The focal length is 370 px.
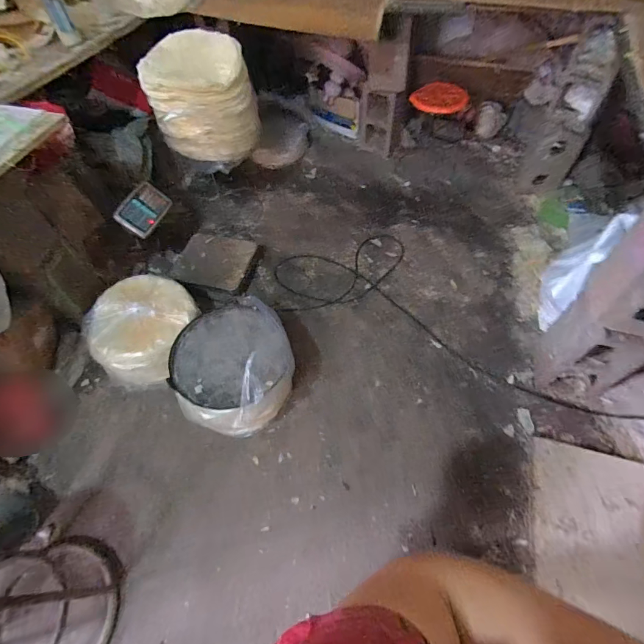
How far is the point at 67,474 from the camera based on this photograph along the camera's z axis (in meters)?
1.274

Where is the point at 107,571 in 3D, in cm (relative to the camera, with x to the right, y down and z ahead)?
(-63.6, 74.1, 110.9)

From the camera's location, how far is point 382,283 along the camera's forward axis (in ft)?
5.523

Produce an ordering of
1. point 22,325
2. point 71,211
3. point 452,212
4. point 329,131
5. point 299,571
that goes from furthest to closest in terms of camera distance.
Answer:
1. point 329,131
2. point 452,212
3. point 71,211
4. point 22,325
5. point 299,571

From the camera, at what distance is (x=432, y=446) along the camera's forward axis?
1.297 metres

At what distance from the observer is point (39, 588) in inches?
42.89

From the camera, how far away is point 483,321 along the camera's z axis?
60.25 inches

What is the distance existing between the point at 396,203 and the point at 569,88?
0.849 meters

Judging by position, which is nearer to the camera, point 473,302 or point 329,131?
point 473,302

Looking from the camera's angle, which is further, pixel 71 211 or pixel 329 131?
pixel 329 131

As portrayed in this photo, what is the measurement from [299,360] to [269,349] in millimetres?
243

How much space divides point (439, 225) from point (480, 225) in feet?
0.682

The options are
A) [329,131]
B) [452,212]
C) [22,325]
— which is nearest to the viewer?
[22,325]

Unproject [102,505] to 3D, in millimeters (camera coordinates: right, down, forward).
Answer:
(-734, 613, 1244)

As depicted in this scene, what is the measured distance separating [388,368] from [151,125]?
1.561m

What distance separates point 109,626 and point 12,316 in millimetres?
988

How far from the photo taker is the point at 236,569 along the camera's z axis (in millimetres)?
1106

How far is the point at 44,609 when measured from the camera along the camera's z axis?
109.6 cm

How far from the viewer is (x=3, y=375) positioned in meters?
1.271

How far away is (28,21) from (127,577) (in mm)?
1936

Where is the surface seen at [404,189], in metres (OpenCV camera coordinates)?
(0.452, -0.726, 2.003)

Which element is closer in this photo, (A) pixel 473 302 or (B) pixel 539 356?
(B) pixel 539 356

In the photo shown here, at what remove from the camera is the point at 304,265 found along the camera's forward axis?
1.758 meters
